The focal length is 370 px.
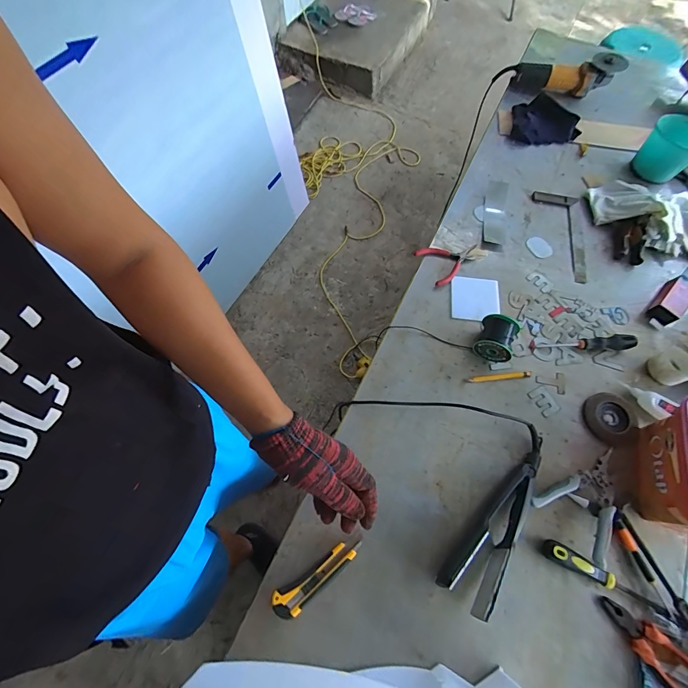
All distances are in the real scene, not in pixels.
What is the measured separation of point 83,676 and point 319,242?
175.2 cm

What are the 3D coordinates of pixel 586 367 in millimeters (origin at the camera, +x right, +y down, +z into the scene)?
(485, 48, 740)

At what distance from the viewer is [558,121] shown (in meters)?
1.049

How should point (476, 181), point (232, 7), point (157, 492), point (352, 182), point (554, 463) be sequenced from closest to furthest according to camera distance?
point (157, 492) < point (554, 463) < point (476, 181) < point (232, 7) < point (352, 182)

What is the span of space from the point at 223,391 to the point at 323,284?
1330mm

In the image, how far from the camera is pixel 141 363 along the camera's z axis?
35.0cm

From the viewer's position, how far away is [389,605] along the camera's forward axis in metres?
0.560

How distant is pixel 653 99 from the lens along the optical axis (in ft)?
3.966

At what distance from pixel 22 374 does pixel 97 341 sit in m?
0.062

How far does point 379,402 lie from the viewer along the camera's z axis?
67.9cm

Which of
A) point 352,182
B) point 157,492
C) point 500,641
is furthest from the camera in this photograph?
point 352,182

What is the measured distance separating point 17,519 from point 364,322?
142.3cm

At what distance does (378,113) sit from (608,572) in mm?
2328

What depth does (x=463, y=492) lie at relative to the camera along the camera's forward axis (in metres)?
0.630

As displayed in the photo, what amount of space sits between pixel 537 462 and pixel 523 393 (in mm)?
137

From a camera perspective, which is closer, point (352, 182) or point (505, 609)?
point (505, 609)

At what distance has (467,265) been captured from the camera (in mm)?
837

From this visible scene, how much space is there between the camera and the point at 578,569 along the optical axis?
0.582m

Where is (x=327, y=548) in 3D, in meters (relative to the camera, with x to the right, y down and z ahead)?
(-0.025, 0.320, 0.579)

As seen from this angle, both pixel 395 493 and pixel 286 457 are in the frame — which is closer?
pixel 286 457

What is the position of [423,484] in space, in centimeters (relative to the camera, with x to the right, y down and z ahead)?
(13.6, 24.1, 63.8)

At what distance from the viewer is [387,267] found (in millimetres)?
1753

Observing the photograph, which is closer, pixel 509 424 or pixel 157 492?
pixel 157 492
